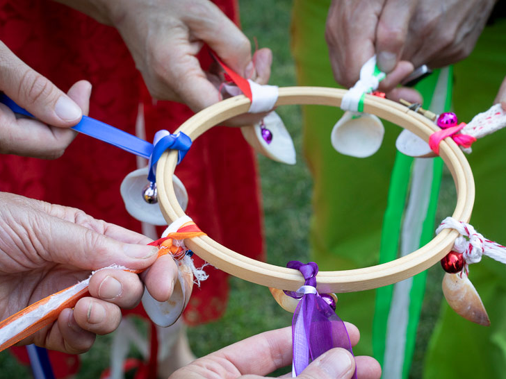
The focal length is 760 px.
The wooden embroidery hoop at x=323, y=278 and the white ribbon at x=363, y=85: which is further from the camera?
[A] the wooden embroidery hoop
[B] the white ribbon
B
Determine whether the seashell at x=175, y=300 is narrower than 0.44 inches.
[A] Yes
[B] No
B
